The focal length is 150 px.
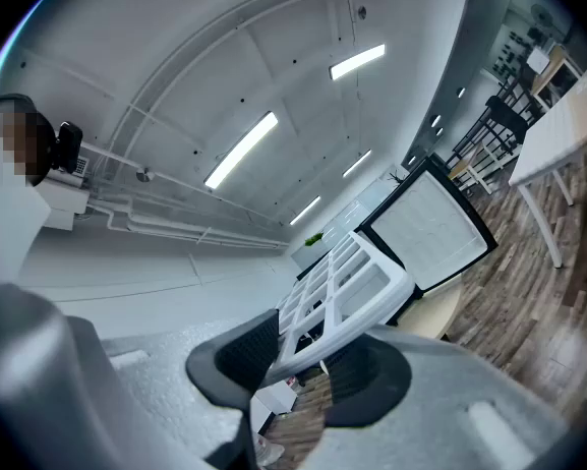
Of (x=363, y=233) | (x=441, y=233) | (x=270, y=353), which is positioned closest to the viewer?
(x=270, y=353)

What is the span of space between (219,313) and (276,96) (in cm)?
364.8

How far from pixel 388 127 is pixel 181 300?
6178mm

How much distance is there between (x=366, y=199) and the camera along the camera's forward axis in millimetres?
4881

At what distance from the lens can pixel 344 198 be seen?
5148mm

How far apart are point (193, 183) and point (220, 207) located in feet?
2.90

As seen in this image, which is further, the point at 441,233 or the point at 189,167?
the point at 189,167

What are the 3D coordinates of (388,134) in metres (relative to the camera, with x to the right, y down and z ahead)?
(2.874, -3.127, 3.756)

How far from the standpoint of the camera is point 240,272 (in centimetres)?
326.6

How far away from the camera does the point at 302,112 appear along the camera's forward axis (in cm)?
261.2

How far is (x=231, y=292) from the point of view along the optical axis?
8.698ft

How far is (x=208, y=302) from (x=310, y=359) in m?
2.65

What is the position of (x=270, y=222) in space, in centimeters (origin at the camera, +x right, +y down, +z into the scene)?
(-78.6, -42.7, 510.6)

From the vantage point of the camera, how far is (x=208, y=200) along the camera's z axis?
9.544 feet

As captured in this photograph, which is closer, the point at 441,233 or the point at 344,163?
the point at 441,233

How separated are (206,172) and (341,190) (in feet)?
14.14

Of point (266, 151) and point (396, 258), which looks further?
point (266, 151)

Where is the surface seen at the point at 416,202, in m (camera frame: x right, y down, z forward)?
(0.496, -0.133, 0.507)

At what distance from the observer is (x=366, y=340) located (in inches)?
2.38

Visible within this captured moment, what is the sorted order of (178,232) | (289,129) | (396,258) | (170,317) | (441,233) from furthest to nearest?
(289,129), (178,232), (170,317), (396,258), (441,233)

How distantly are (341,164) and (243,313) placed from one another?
517.3cm

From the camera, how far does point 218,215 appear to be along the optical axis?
3.23m

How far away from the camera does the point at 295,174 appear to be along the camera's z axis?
4.18 meters
